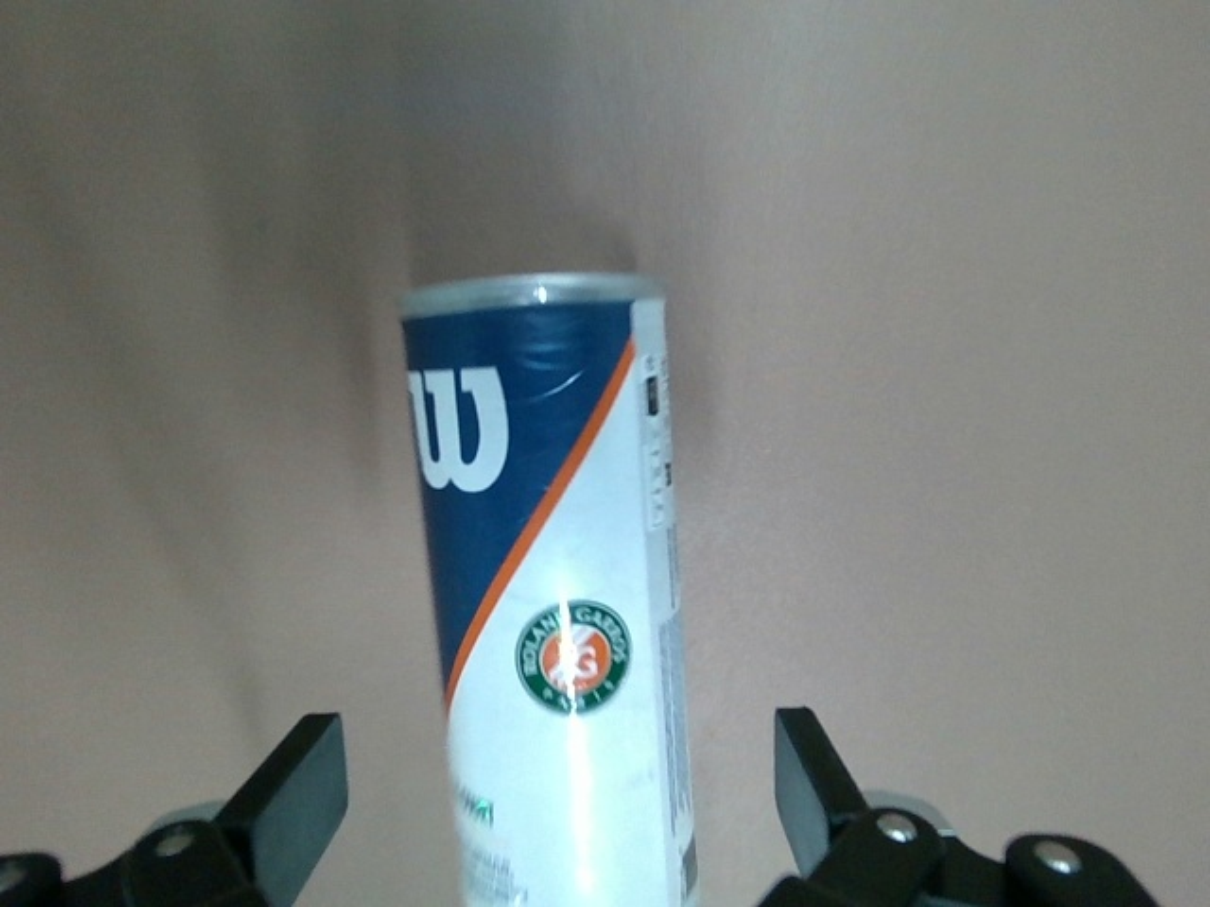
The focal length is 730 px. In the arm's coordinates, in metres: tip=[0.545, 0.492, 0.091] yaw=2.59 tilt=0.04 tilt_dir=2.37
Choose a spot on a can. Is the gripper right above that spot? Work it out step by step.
Can: pixel (551, 626)
Going straight down, the gripper lands at: (561, 722)
Gap right in the image ≈ -0.002 m
Gap up in the image ≈ 0.024 m
Image right, in the arm's axes = (cos(yaw), sin(yaw)) = (cos(2.59), sin(2.59)) = (-0.852, 0.524)
Image up, in the arm's axes = (-sin(yaw), cos(yaw)) = (-0.524, -0.852)
Move = gap right * image right + gap up * image up = -0.002 * (-0.852, 0.524) + 0.024 * (-0.524, -0.852) = (-0.011, -0.021) m
Goal = tip + move = (0.545, 0.492) + (-0.011, -0.021) = (0.534, 0.471) m
Length of the move = sqrt((-0.011)^2 + (-0.021)^2) = 0.024 m
Lined up (within 0.02 m)? 0.024 >= 0.02, so no
